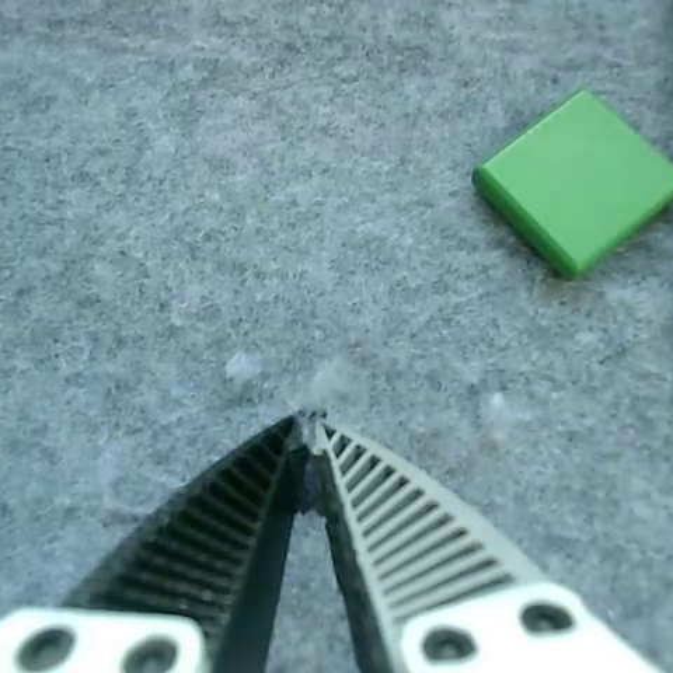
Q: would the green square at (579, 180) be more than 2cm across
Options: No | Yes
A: Yes
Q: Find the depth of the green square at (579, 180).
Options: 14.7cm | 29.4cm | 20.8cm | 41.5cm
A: 14.7cm
